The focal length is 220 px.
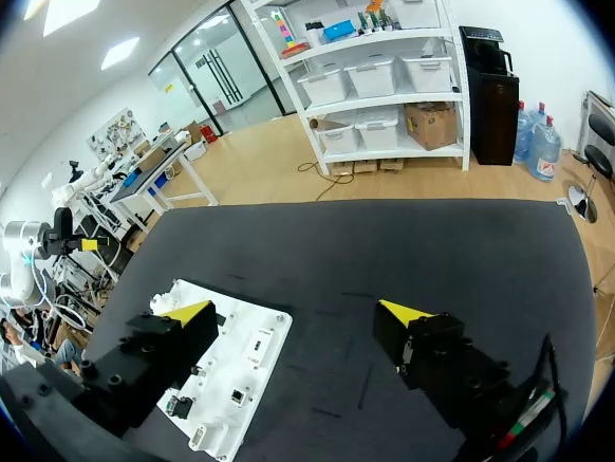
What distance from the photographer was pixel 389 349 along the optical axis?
3.69 inches

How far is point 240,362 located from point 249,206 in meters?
0.354

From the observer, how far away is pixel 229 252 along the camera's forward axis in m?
0.435

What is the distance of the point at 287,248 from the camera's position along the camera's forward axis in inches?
15.08

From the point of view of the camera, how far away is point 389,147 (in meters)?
1.401

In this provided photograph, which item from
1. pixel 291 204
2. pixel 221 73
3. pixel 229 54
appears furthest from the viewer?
pixel 221 73

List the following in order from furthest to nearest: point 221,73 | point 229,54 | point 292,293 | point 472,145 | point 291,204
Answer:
1. point 221,73
2. point 229,54
3. point 472,145
4. point 291,204
5. point 292,293

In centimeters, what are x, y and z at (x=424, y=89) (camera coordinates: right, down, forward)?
(66.1, -79.4, 94.6)

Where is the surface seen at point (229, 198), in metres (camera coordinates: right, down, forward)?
(-0.738, -0.311, 2.028)

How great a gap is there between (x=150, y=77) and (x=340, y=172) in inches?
162.62

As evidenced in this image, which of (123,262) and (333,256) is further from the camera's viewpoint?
(123,262)

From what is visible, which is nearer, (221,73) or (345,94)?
(345,94)

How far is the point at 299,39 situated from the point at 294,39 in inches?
1.33

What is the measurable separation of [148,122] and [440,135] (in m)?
4.303

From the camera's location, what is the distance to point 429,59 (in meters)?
0.774

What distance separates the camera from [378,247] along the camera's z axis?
12.44 inches

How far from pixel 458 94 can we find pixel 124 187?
2963mm

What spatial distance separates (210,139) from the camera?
11.729 feet

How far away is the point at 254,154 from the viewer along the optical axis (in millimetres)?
2487

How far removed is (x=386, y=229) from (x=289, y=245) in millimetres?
165

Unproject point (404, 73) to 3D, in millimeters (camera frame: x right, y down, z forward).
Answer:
(606, -977, 1040)

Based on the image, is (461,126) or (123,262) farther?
(123,262)

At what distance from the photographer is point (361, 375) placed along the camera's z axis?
210 mm
